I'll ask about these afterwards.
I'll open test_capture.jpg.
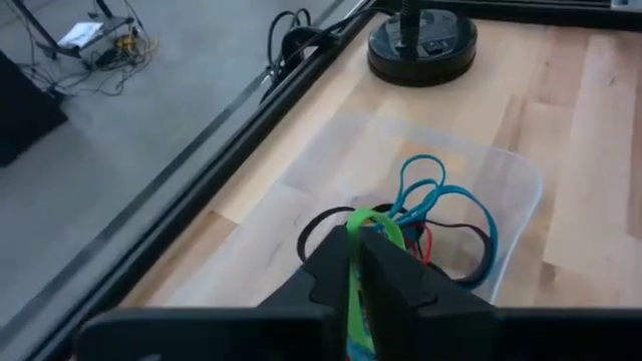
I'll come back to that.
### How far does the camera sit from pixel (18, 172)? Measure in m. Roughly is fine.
1.9 m

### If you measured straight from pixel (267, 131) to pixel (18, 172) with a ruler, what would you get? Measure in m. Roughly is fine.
2.3 m

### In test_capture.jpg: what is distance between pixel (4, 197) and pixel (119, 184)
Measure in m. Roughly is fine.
0.7 m

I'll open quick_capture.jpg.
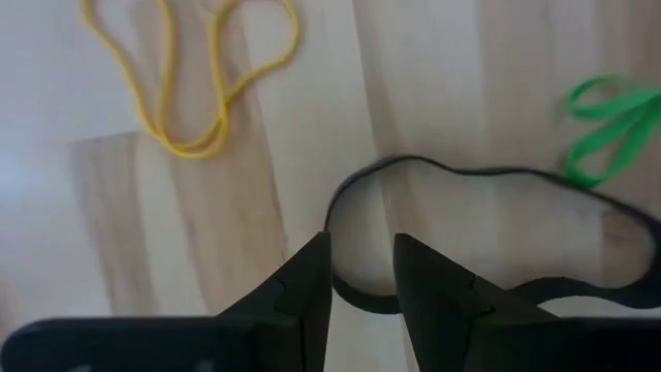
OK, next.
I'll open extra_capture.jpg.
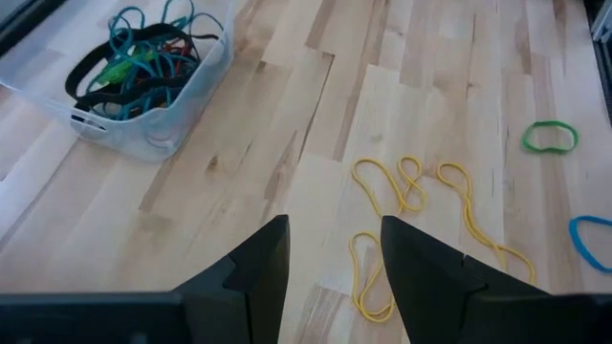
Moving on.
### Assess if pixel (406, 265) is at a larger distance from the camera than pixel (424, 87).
No

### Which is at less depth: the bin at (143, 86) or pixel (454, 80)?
The bin at (143, 86)

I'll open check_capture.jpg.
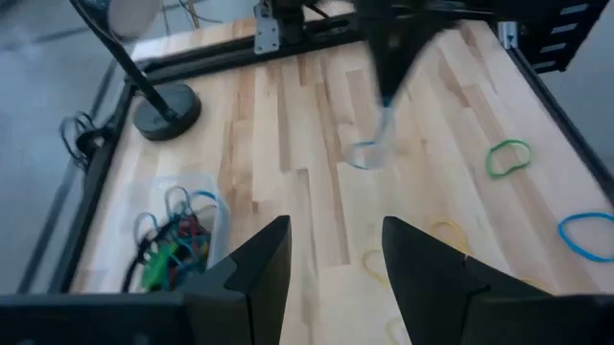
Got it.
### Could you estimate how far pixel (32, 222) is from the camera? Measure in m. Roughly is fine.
1.7 m

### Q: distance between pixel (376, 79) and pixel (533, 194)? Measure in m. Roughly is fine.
0.3 m

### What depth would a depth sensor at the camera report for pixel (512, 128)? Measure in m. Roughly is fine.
0.4 m

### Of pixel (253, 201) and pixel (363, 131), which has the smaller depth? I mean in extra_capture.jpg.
Pixel (253, 201)

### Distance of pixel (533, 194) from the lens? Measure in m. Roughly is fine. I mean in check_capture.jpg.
0.4 m

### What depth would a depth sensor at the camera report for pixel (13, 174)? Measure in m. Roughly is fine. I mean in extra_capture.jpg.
0.3 m

